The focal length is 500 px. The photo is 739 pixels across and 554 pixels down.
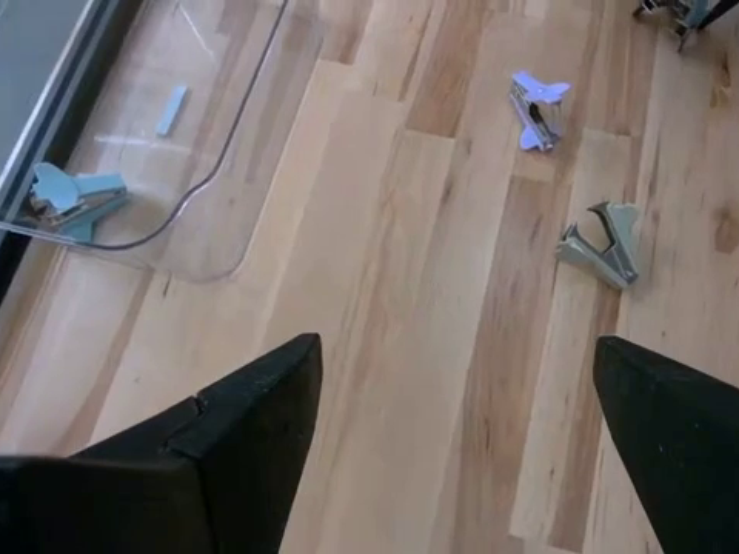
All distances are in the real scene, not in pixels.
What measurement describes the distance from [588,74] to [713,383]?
0.35 m

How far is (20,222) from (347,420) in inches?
10.54

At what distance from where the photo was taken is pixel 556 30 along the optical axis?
373 mm

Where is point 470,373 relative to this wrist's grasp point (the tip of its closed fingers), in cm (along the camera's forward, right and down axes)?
(20.6, 4.4, 4.1)

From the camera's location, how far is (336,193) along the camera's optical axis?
0.36 metres

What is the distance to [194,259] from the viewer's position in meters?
0.36

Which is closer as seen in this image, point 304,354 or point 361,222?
point 304,354

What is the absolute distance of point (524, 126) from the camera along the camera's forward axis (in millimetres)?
354

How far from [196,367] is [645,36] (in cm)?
40.7

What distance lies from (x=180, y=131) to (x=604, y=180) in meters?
0.31

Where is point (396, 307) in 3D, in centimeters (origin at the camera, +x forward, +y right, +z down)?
(33.1, 1.8, 2.0)

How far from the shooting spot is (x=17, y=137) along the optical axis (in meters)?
0.39

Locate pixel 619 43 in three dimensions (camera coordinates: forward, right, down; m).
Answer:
(0.364, 0.191, -0.179)

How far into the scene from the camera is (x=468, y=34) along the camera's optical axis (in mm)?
381

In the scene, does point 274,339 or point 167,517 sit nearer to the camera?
point 167,517

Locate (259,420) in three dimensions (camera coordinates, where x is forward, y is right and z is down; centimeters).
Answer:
(7.5, -1.6, 2.1)

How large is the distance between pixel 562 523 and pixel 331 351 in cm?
17.6

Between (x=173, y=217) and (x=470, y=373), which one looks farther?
(x=173, y=217)

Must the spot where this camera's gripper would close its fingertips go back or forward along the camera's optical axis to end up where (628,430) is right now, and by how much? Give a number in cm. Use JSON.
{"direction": "back", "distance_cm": 1.8}

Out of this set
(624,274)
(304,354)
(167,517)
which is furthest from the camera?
(624,274)

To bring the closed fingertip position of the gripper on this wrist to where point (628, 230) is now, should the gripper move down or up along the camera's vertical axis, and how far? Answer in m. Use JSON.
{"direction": "up", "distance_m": 0.051}

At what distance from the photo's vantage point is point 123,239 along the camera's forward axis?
367 mm

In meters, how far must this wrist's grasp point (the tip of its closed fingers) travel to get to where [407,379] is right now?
0.21

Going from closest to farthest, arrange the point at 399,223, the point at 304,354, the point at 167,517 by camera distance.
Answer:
the point at 167,517 → the point at 304,354 → the point at 399,223

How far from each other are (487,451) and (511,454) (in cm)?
1.5

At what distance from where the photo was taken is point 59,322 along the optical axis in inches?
14.01

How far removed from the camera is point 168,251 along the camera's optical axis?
0.36m
